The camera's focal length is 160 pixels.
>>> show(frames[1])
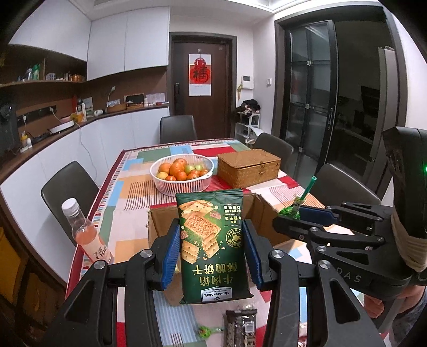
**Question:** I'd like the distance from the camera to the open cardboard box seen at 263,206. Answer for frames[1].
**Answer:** Approx. 0.33 m

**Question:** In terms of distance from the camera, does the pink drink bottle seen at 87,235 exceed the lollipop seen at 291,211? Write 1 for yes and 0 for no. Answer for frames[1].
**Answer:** 1

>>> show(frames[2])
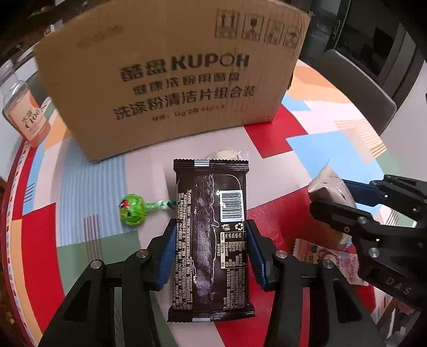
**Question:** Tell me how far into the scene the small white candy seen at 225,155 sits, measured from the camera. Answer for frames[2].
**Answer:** Approx. 0.16 m

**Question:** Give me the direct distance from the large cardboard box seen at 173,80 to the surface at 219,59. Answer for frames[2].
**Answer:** Approx. 0.04 m

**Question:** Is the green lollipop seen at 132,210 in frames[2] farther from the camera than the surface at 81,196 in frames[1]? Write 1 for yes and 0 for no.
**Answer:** 0

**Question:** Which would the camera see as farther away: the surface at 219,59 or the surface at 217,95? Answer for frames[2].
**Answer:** The surface at 217,95

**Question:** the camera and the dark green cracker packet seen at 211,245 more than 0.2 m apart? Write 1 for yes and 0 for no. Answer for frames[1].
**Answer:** 0

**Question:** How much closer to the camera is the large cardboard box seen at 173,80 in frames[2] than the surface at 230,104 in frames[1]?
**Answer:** 2.15 m

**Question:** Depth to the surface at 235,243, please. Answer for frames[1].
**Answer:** Approx. 0.11 m

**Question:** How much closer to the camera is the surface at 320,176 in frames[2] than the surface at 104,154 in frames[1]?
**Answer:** 1.59 m

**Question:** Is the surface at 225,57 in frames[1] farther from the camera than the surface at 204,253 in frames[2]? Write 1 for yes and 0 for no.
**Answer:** 1

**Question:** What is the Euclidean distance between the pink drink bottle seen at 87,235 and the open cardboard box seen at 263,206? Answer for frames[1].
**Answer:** Approx. 0.39 m

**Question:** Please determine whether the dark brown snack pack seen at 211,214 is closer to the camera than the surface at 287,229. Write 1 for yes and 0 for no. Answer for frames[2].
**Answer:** 1

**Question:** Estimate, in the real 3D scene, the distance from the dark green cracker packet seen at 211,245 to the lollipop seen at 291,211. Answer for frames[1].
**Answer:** Approx. 0.09 m

